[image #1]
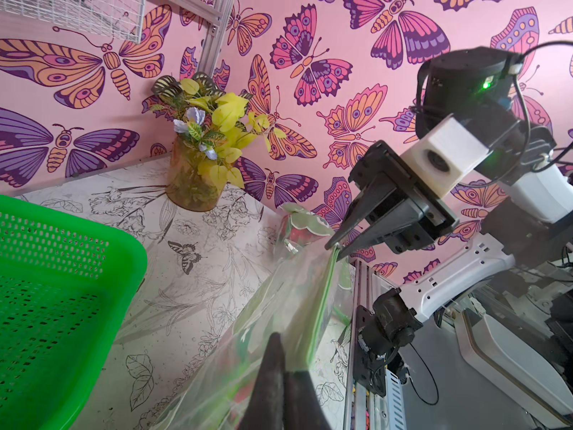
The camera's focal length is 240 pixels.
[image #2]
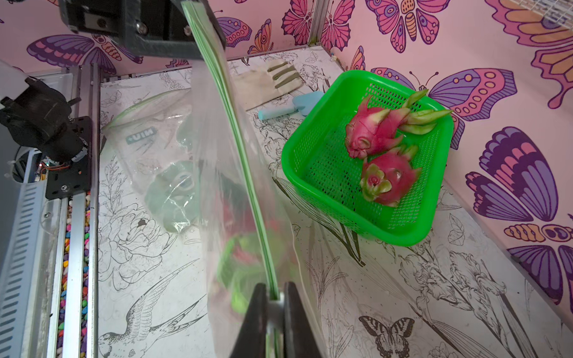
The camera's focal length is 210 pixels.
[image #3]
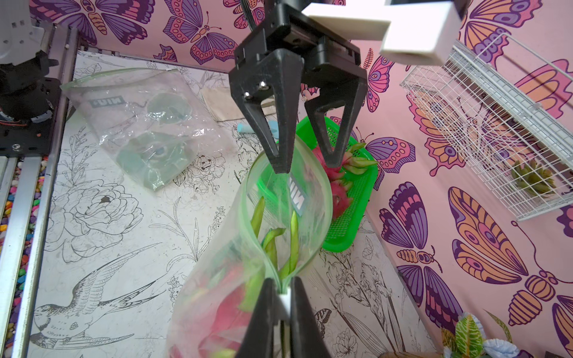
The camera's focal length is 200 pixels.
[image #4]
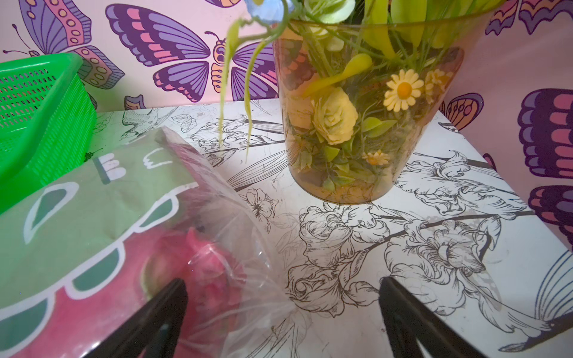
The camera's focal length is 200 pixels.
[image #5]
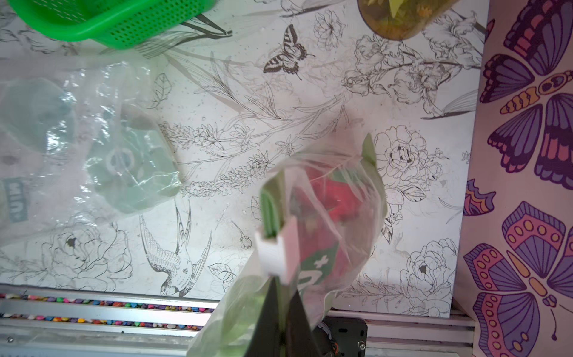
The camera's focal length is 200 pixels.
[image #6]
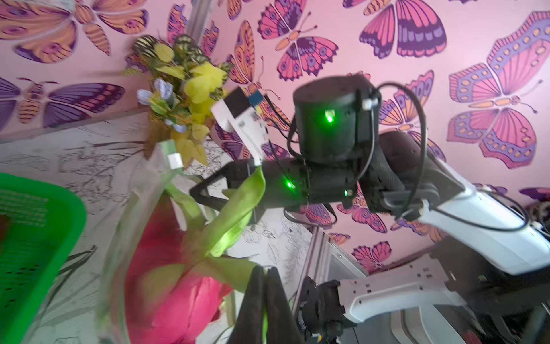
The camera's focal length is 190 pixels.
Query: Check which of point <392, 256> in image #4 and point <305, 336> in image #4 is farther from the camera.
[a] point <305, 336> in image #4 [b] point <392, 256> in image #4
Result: [b] point <392, 256> in image #4
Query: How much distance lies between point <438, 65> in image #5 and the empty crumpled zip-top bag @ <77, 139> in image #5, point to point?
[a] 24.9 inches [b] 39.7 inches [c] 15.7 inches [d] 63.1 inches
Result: [a] 24.9 inches
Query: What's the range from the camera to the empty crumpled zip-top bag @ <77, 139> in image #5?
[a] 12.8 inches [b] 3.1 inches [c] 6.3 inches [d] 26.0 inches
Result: [a] 12.8 inches
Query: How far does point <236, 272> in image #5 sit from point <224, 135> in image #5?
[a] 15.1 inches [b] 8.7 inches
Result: [b] 8.7 inches
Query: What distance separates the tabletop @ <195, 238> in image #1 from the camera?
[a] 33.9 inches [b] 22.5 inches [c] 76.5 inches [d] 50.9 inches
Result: [b] 22.5 inches
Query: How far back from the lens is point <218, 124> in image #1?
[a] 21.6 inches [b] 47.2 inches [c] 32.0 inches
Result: [a] 21.6 inches
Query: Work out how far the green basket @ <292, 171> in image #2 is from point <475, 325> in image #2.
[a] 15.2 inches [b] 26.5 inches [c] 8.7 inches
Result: [a] 15.2 inches
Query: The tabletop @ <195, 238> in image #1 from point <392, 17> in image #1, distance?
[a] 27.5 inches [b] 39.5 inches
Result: [a] 27.5 inches
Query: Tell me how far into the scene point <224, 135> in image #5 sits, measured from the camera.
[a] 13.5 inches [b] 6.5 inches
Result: [a] 13.5 inches
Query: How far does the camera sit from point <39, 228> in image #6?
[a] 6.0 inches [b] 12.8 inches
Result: [b] 12.8 inches
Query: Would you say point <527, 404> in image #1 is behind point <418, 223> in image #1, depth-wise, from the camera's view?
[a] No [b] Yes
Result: [b] Yes
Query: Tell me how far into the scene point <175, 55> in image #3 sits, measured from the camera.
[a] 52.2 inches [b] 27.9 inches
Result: [b] 27.9 inches
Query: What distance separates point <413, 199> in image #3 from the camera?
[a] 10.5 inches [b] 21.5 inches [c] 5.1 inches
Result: [b] 21.5 inches
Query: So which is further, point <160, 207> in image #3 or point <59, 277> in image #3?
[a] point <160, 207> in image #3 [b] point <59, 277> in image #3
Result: [a] point <160, 207> in image #3
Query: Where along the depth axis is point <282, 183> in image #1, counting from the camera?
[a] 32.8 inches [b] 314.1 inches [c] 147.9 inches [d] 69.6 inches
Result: [a] 32.8 inches
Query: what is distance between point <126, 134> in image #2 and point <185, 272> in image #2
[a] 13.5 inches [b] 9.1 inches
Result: [a] 13.5 inches
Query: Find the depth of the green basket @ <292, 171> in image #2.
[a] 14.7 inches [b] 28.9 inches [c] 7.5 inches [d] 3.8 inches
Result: [a] 14.7 inches
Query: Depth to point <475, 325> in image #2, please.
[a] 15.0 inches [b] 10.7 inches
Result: [a] 15.0 inches
